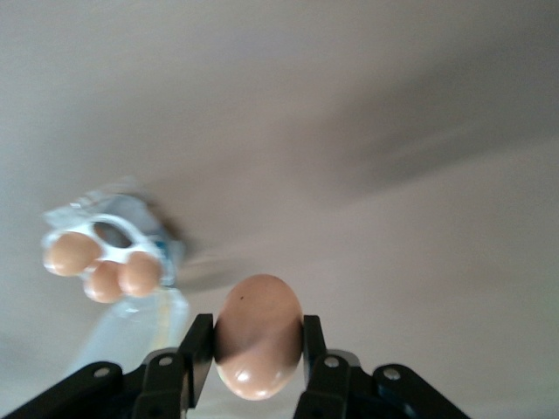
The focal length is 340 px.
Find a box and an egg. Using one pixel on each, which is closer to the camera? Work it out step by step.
Box: at (113, 229), depth ~ 32.0 cm
Egg: at (258, 335), depth ~ 13.9 cm
Comparison: 13.9 < 32.0
Closer: egg
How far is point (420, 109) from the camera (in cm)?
23.0
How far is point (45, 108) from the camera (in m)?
0.266
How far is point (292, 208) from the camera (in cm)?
30.3
